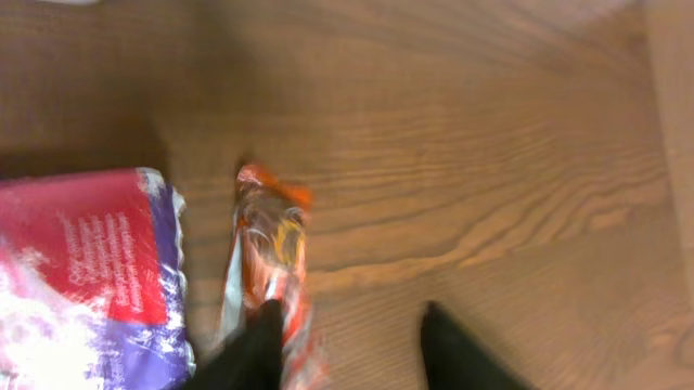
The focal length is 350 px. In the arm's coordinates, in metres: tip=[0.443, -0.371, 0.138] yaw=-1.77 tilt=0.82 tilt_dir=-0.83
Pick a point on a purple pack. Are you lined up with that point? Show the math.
Purple pack: at (92, 281)
Spot straight below the gripper: (225, 284)
Gap right in the image ≈ -0.062 m
Gap up in the image ≈ 0.007 m
Image right, in the arm's axes = (cos(yaw), sin(yaw)) = (cos(-1.77), sin(-1.77)) = (-0.198, -0.980)
Image up, in the arm's axes = (-sin(yaw), cos(yaw)) = (0.980, -0.198)
Move = gap right × image right + gap up × image up = -0.062 × (-0.198, -0.980) + 0.007 × (0.980, -0.198) = (0.019, 0.059) m
New position = tip + move = (0.443, -0.371) + (0.019, 0.059) = (0.462, -0.312) m
Distance to move = √(0.019² + 0.059²) = 0.062 m
Lined up (within 0.02 m)? 0.062 ≥ 0.02, so no
